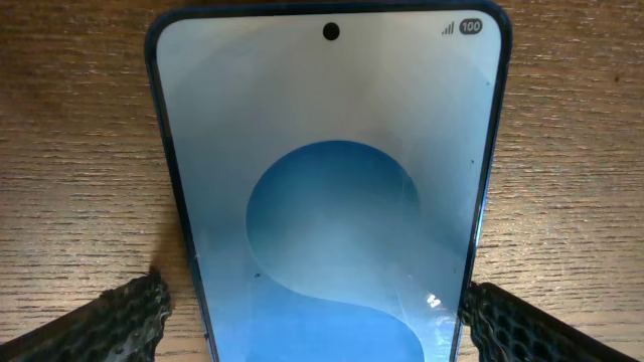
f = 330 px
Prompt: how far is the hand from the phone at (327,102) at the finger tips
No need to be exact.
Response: 6 centimeters

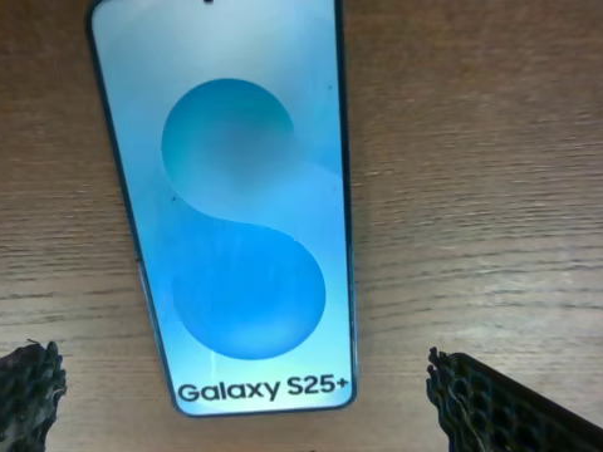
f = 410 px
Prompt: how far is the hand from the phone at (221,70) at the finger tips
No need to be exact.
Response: 9 centimeters

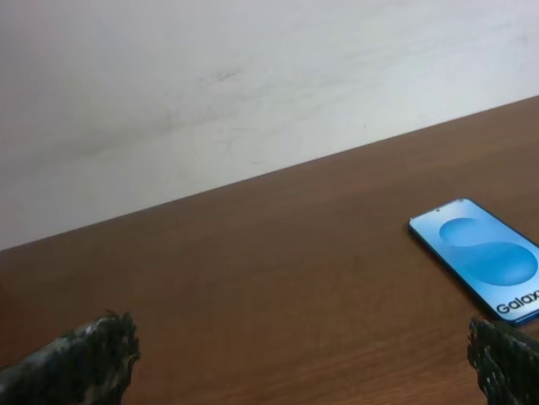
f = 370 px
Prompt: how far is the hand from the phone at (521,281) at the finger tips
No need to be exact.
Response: 26 centimeters

